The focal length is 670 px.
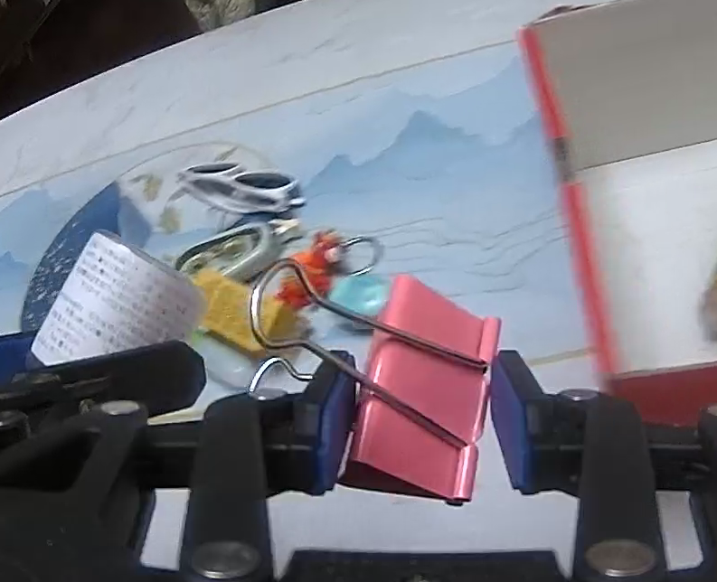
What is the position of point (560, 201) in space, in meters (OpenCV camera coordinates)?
(0.122, -0.053, 0.394)

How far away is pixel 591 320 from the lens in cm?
21.5

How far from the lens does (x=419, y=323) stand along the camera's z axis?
14.9cm

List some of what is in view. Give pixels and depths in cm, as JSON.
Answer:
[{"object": "clip", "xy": [422, 388], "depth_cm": 14.2}, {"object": "bottle", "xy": [115, 302], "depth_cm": 17.1}]

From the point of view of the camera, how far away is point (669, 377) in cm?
19.4

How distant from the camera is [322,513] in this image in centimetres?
33.0

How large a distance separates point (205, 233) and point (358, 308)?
17.5cm

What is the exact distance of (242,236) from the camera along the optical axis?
46.0 centimetres

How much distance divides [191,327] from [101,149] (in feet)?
1.736

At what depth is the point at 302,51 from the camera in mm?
615

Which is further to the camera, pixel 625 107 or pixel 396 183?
pixel 396 183

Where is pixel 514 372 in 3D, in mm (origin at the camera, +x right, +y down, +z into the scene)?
(29, 16, 124)

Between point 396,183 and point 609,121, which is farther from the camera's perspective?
point 396,183

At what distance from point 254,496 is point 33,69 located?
3676 mm

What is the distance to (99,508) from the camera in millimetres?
70

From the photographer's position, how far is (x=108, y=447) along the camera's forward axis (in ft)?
0.277

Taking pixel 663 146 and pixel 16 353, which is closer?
pixel 16 353

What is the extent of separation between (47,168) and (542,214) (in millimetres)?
534
